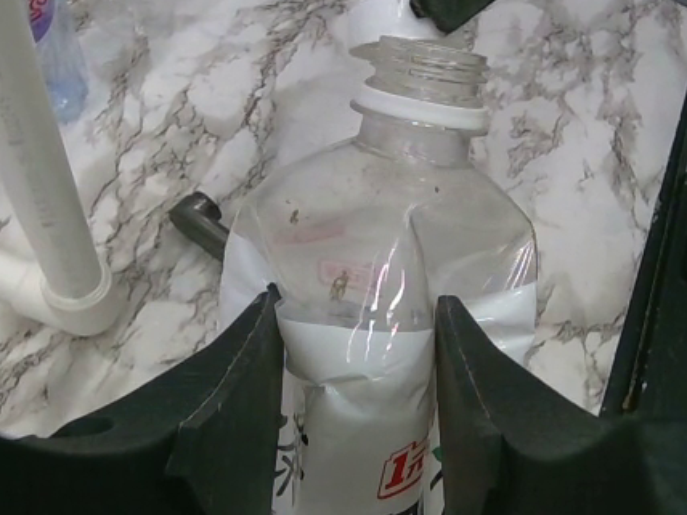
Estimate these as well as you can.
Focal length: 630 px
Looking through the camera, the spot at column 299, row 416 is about 13.4 cm away.
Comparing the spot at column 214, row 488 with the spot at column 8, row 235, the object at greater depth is the spot at column 8, row 235.
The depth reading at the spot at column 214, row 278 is 39.6 cm.
